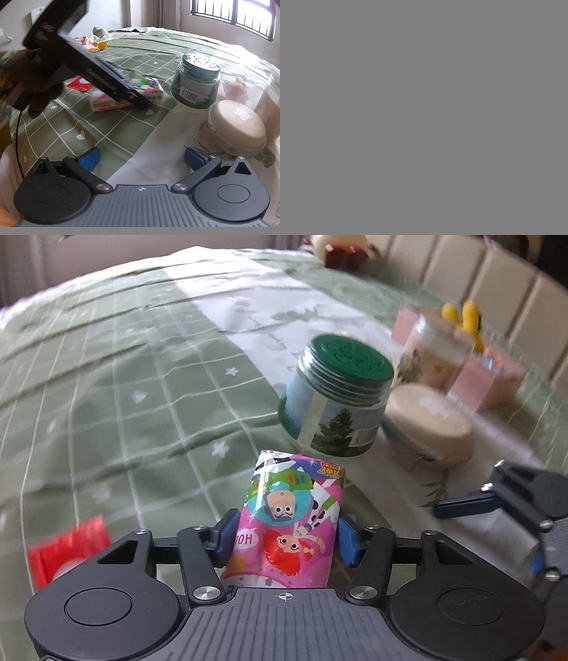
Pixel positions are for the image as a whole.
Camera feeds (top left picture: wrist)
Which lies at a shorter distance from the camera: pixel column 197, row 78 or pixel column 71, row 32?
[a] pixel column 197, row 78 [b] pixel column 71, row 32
[a]
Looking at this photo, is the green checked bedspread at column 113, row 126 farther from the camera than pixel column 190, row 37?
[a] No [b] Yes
[a]
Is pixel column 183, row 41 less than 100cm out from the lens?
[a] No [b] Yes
[b]
